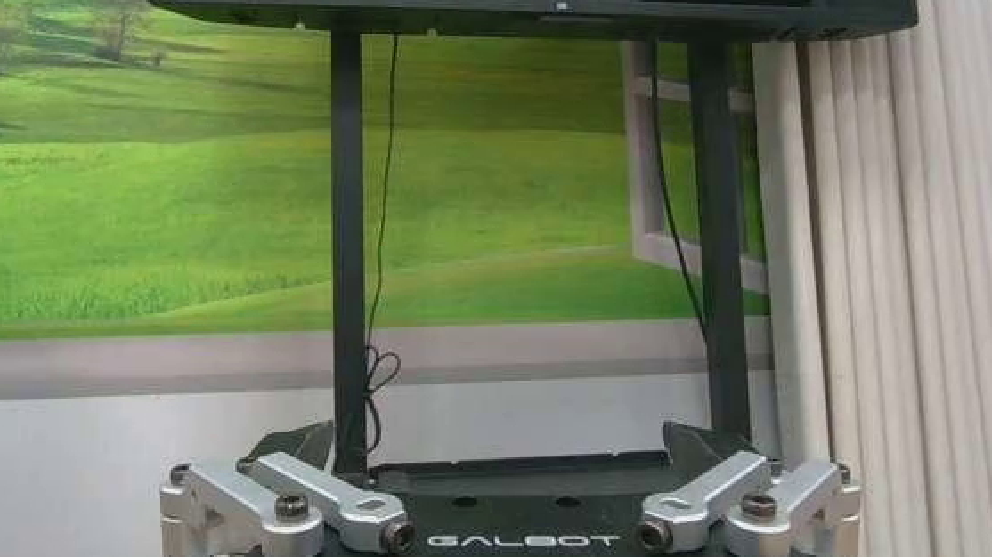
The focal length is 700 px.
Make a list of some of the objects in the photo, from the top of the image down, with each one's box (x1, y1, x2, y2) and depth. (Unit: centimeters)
1. black metal TV stand: [331, 32, 752, 475]; 97.4 cm
2. black power cable: [363, 34, 402, 454]; 102.0 cm

